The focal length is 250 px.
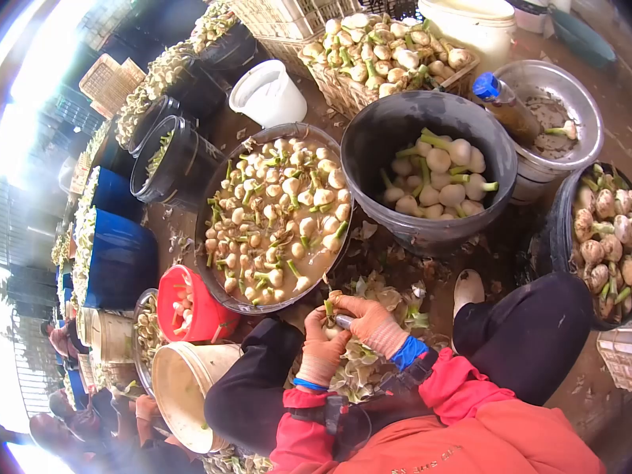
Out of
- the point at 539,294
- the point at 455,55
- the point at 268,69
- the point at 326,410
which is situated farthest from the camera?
the point at 268,69

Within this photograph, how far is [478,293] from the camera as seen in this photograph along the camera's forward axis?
1.762ft

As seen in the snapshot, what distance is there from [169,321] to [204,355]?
1.182 feet

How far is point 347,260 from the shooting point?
0.756 meters

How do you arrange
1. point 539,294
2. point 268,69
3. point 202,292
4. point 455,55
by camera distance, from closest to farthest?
point 539,294, point 455,55, point 202,292, point 268,69

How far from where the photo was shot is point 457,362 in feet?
0.911

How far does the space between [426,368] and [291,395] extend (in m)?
0.215

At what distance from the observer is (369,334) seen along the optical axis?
13.96 inches

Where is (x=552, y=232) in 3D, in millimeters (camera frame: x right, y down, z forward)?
(403, -12, 272)

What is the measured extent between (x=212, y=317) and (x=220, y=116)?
1232 mm

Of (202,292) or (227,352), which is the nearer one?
(227,352)

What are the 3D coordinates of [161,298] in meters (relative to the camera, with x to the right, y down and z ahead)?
(-0.584, 0.226, 0.769)

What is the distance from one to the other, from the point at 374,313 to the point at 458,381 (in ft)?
0.576

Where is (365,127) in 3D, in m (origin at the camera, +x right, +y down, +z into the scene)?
(0.102, -0.231, 0.474)

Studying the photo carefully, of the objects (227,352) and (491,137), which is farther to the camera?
(227,352)

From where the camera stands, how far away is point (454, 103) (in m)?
0.386

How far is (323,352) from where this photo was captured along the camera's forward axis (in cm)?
36.3

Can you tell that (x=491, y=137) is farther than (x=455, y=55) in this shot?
No

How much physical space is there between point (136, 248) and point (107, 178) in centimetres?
84.0

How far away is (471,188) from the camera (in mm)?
455

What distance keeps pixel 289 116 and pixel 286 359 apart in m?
0.858

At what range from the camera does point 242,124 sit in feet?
4.267

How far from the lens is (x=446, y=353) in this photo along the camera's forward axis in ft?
1.019
